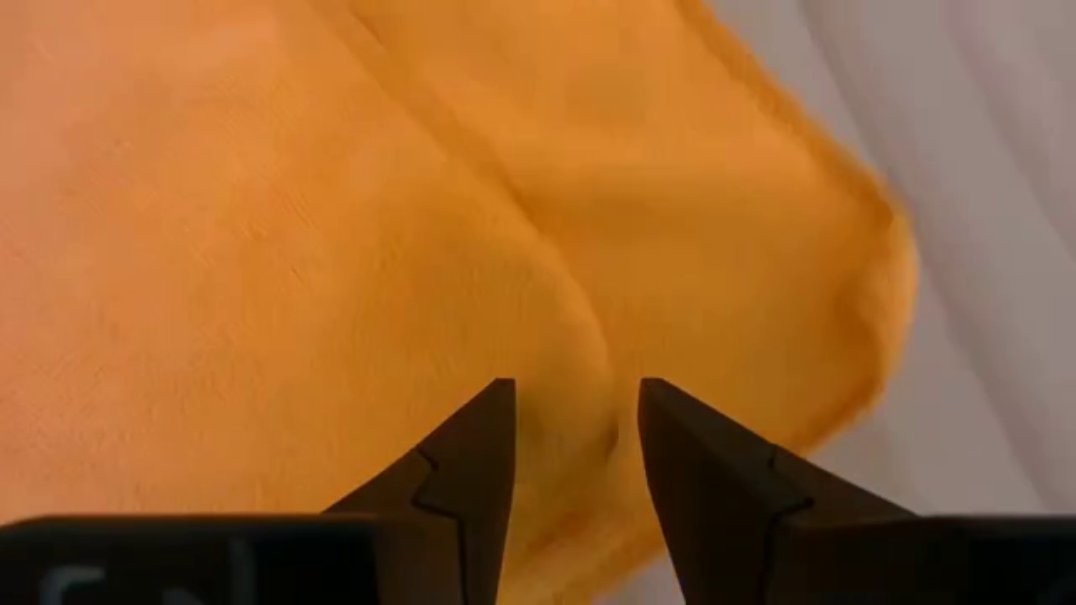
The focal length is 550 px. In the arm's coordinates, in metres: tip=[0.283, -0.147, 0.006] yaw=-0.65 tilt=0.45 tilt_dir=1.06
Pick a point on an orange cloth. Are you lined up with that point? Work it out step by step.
Orange cloth: at (580, 360)
Spot straight below the gripper: (587, 395)
Gap right in the picture ≈ -0.001 m
Gap up in the picture ≈ 0.007 m
Picture right, in the arm's axes = (cos(yaw), sin(yaw)) = (cos(-0.65), sin(-0.65)) = (0.796, -0.605)
Picture up, in the arm's axes = (-sin(yaw), cos(yaw)) = (0.605, 0.796)
Move = gap right × picture right + gap up × picture up = -0.001 × (0.796, -0.605) + 0.007 × (0.605, 0.796) = (0.003, 0.006) m
Goal = tip + move = (0.283, -0.147) + (0.003, 0.006) = (0.286, -0.141) m
Length of the move = √(0.003² + 0.006²) = 0.007 m
Lined up (within 0.02 m)? 0.007 < 0.02, so yes
